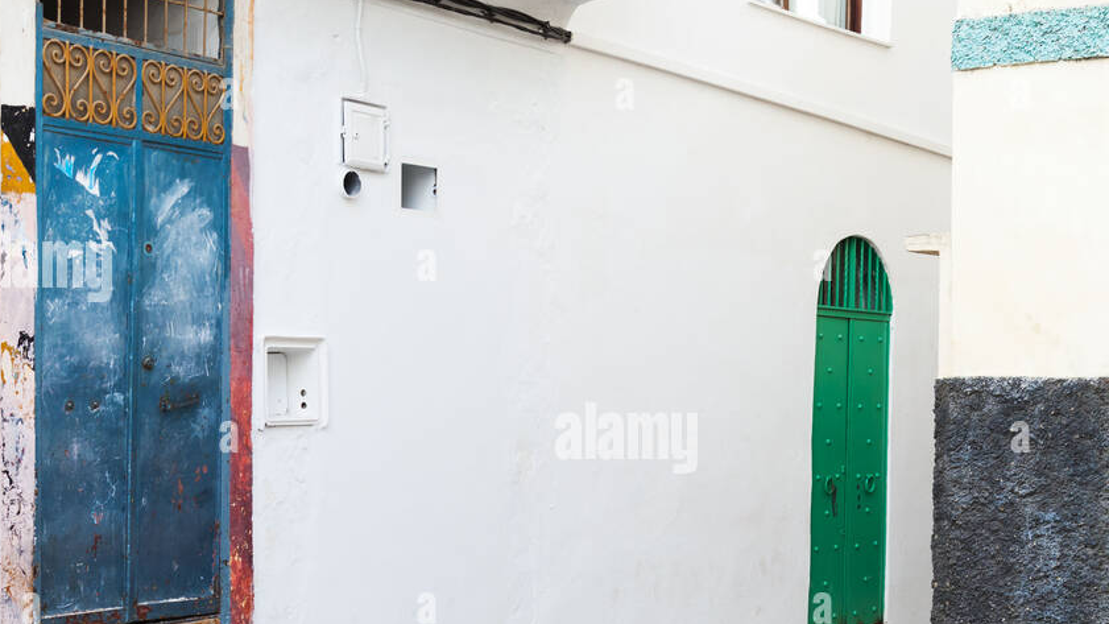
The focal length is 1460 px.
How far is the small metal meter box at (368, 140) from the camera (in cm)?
773.4
